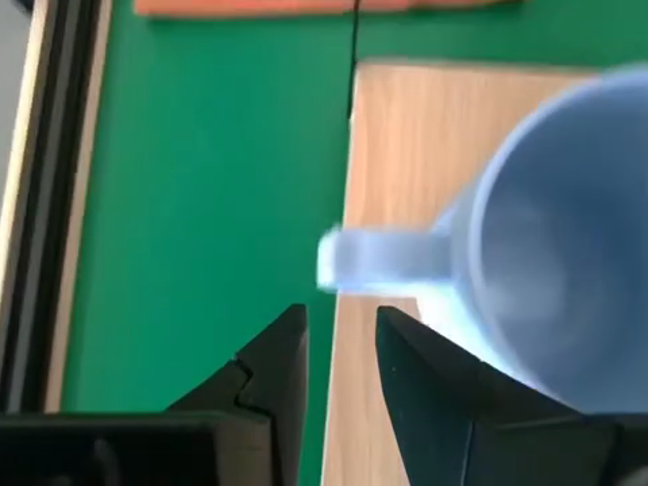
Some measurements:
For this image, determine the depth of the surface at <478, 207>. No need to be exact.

10 centimeters

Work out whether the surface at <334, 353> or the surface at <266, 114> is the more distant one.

The surface at <266, 114>

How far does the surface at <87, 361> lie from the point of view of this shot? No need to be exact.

23 centimeters

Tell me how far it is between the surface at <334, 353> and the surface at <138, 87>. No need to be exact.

19 centimeters

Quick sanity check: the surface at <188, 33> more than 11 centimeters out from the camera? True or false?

True

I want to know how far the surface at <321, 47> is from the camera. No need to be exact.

25 centimeters

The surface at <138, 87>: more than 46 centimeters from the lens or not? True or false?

False

